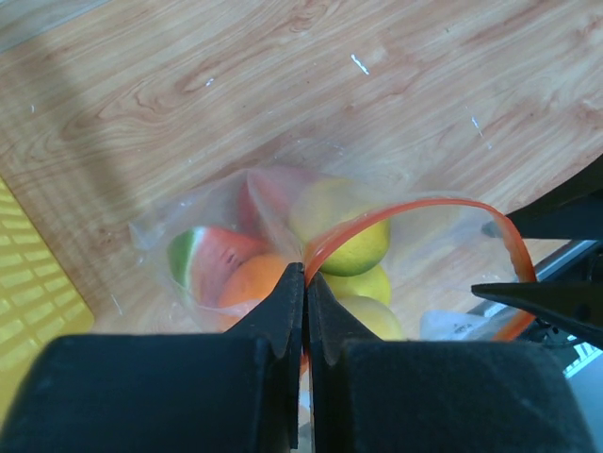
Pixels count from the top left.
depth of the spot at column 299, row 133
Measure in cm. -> The z-distance from the camera to the spot at column 299, row 133 is 37.7 centimetres.
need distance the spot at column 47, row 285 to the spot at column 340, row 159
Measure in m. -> The direct distance between the spot at column 47, row 285 and the spot at column 340, row 159 works out to 0.287 metres.
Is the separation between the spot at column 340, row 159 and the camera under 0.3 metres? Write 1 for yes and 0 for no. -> 0
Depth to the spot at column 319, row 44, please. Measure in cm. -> Along the camera's viewing axis, the spot at column 319, row 44 is 37.7 centimetres out.
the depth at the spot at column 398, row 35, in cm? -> The camera is separated from the spot at column 398, row 35 by 38.9 centimetres.
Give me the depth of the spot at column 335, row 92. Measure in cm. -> From the lens, the spot at column 335, row 92 is about 38.1 centimetres away.
